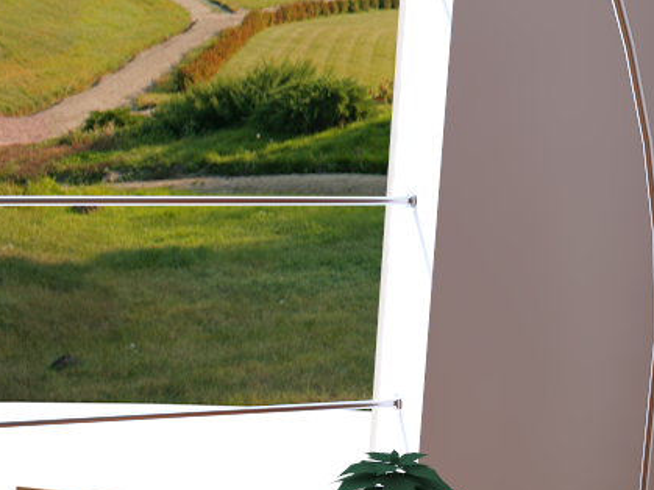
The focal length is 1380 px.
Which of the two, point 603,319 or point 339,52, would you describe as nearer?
point 603,319

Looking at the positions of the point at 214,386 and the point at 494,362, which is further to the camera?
the point at 214,386

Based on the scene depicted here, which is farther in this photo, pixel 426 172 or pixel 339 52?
pixel 339 52

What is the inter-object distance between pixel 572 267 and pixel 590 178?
15cm

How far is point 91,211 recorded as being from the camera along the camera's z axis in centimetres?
393

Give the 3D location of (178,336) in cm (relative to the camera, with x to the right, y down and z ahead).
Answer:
(-43, 27, 403)

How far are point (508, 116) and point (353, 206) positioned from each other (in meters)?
1.86

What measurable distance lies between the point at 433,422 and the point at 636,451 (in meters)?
0.40

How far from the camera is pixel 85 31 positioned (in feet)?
12.6

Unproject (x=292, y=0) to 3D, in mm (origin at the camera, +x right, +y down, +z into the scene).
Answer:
(-97, -679, 3901)

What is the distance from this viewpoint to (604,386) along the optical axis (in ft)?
7.63

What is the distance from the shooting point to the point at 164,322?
402 centimetres

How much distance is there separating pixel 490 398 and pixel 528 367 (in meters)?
0.08

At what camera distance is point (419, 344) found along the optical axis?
2.21 metres

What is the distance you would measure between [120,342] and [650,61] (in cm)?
216

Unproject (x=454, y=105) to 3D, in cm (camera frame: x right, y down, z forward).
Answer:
(19, -21, 213)

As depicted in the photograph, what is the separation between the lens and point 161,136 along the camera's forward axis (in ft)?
12.9

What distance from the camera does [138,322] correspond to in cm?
401

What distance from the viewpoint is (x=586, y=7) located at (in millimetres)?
2184

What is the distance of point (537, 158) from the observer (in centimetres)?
220

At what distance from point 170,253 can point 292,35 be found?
71 centimetres
